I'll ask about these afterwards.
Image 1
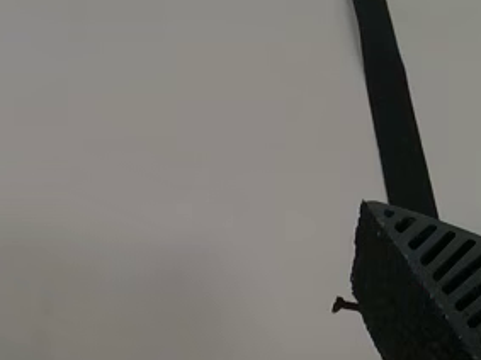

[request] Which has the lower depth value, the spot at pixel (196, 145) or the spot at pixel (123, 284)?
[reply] The spot at pixel (123, 284).
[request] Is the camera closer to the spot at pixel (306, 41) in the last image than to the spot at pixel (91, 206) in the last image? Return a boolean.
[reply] False
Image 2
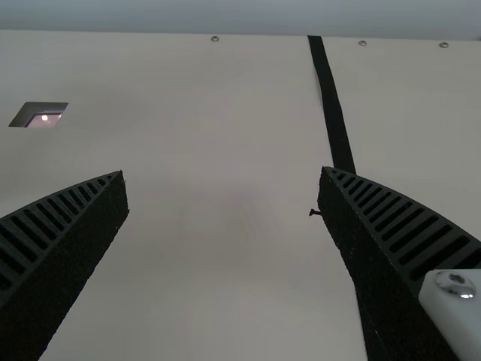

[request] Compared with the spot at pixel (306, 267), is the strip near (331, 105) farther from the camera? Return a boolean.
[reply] True
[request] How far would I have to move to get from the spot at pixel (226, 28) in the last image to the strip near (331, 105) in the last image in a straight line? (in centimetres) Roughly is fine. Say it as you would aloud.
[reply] Twenty-eight centimetres.
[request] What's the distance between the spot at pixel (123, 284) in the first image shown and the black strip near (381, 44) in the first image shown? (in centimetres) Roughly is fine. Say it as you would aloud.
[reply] Twenty-four centimetres.
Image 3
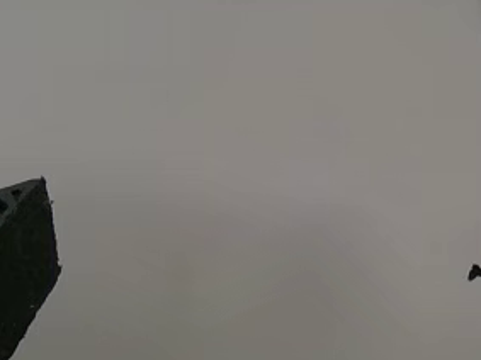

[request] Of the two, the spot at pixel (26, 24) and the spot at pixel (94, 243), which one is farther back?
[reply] The spot at pixel (26, 24).
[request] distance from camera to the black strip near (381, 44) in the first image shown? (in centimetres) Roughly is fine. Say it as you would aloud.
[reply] Forty-four centimetres.
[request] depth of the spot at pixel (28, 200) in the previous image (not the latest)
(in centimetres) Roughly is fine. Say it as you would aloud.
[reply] Thirty-two centimetres.
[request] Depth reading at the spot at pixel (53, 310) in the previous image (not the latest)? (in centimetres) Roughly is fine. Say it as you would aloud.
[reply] Eight centimetres.
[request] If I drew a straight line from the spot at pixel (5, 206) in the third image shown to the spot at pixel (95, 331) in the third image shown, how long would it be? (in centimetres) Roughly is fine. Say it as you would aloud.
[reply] Twenty centimetres.
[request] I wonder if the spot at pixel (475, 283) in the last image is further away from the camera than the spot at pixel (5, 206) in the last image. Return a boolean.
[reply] True
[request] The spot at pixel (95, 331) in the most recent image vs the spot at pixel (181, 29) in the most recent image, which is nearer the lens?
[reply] The spot at pixel (95, 331) in the most recent image.
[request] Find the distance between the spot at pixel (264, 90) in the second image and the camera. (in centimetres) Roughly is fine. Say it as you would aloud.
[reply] Forty-three centimetres.
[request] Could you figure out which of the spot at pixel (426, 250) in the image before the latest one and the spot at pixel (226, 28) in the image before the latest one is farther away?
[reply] The spot at pixel (226, 28) in the image before the latest one.
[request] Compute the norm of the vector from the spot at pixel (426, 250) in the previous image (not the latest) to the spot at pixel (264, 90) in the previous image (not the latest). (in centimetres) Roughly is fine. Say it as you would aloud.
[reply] Thirty-nine centimetres.
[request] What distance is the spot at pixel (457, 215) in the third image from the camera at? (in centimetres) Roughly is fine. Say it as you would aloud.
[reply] Thirty-two centimetres.
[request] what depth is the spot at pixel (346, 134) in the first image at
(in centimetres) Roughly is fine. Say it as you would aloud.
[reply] Thirty-nine centimetres.
